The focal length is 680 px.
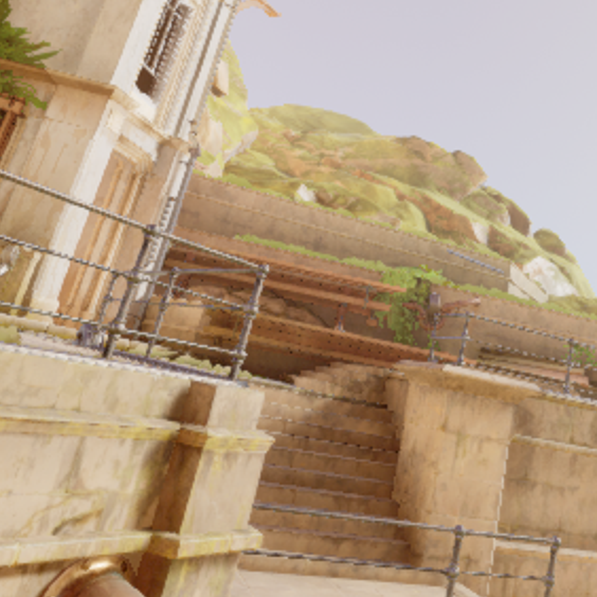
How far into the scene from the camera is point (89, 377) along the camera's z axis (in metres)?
4.94

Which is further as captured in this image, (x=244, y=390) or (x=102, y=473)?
(x=244, y=390)

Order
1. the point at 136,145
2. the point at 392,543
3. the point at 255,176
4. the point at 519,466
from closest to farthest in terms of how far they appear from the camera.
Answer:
1. the point at 392,543
2. the point at 519,466
3. the point at 136,145
4. the point at 255,176

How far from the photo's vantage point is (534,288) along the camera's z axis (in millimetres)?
22992

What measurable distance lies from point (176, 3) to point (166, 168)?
3896 millimetres

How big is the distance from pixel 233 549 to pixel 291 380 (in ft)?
28.5

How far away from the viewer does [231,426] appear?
18.6 ft

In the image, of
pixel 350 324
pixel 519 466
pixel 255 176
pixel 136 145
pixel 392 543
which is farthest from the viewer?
pixel 255 176

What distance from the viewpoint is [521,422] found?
10.4m

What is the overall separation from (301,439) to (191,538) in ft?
17.4

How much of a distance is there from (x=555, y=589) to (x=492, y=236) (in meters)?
20.6

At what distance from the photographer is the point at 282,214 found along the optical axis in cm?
1942

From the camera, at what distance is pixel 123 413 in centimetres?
518

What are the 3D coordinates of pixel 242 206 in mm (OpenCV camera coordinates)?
(-1425, -2634, 19138)

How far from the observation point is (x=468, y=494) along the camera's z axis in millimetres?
9367

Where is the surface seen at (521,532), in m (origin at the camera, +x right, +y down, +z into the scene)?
(3.32, 3.32, 10.29)

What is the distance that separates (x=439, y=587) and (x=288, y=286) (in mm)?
9749

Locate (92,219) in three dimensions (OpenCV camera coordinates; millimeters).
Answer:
(-4501, -1968, 16567)

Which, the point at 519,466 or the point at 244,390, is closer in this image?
the point at 244,390

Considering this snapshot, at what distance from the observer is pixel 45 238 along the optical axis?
13.4 meters

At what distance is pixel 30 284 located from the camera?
13.4 metres

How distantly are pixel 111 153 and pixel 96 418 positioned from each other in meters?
11.6
